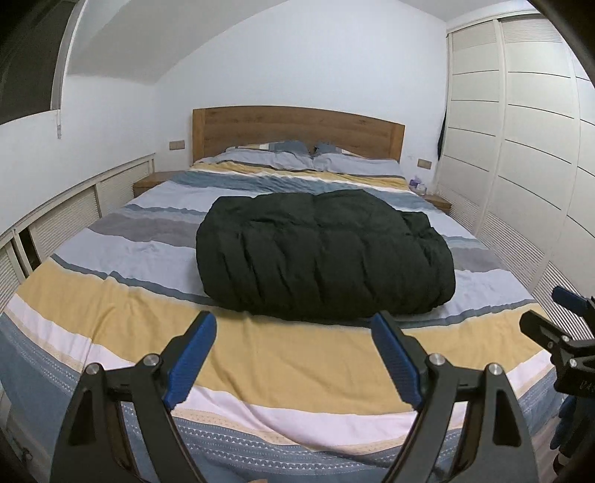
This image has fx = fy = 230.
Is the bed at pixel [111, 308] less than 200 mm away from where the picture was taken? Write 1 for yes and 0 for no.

0

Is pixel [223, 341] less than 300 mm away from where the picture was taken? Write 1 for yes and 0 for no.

0

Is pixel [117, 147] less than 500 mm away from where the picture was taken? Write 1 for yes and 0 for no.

0

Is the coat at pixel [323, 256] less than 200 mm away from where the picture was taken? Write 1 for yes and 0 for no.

0

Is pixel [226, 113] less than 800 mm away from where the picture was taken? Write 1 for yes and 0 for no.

0

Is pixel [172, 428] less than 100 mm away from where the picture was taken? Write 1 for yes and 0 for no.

1

